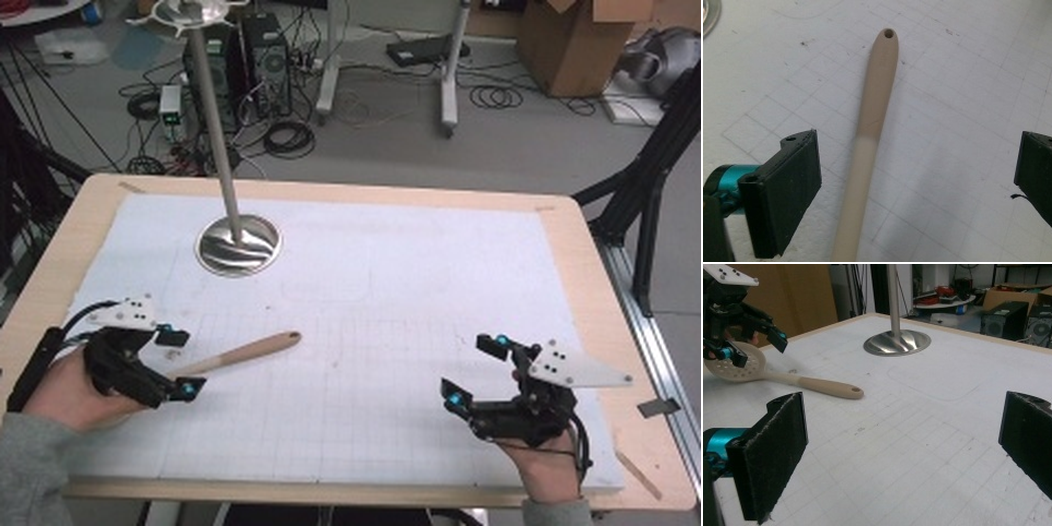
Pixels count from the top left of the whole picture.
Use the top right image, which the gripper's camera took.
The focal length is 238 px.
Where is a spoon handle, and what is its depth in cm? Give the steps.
Position in the image: (873, 117)
Endpoints: (853, 143), (877, 148)
Size in the image = sqrt((877 - 853)^2 + (148 - 143)^2) = 25 px
Physical size ≈ 1.7 cm
Distance = focal length * physical size / size in the image = 238 * 1.7 / 25 = 16.2 cm
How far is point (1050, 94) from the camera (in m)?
0.227
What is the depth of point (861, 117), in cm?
17.4
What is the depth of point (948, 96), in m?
0.203
